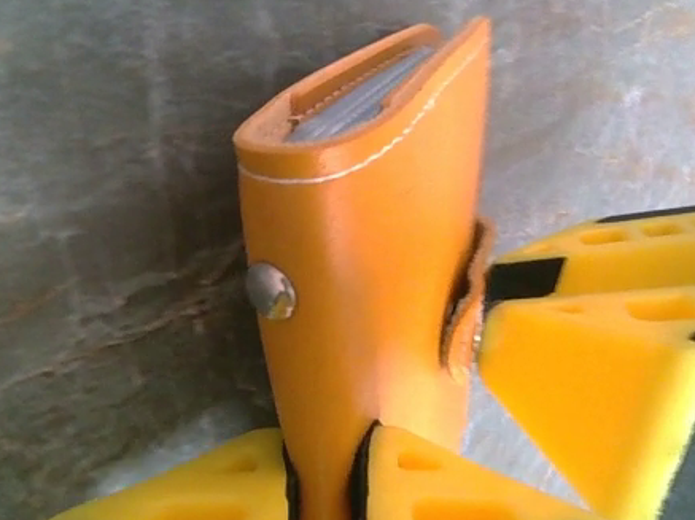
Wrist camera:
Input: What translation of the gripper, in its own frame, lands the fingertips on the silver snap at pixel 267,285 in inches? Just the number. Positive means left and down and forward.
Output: [0.3, -1.4, -0.4]
